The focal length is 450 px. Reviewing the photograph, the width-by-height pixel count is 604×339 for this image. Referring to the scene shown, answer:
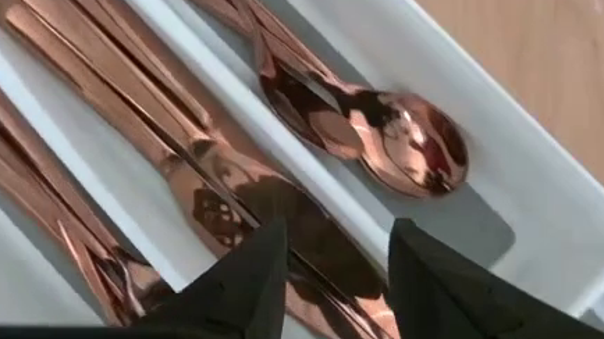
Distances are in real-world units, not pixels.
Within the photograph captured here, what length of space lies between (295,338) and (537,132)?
11.6 cm

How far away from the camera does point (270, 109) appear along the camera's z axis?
187 millimetres

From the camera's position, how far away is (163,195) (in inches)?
7.29

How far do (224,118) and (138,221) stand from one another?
0.175 feet

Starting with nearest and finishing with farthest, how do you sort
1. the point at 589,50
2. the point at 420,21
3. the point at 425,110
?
1. the point at 420,21
2. the point at 425,110
3. the point at 589,50

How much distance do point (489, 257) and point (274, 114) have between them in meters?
0.107

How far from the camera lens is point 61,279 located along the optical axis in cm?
18.7

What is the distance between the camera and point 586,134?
0.642 ft

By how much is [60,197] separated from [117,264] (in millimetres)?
37

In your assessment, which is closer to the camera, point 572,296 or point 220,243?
point 572,296

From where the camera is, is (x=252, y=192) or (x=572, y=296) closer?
(x=572, y=296)

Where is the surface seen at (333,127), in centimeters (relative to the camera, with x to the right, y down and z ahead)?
(1.2, -1.7, 17.7)

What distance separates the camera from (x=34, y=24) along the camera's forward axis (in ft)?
0.610

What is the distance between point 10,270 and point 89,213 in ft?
0.134

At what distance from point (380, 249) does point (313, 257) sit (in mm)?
28

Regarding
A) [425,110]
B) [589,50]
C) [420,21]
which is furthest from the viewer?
[589,50]

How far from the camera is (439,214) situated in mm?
188

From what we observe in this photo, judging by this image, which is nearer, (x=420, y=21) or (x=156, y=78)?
(x=420, y=21)

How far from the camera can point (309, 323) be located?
18.4 cm

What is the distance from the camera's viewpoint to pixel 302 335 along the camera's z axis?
0.596ft

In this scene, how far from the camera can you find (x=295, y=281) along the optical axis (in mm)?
182

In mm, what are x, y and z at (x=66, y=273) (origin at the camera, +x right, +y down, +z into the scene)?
(-99, 43, 188)

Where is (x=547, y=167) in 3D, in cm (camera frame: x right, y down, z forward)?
(8.2, -0.1, 15.1)
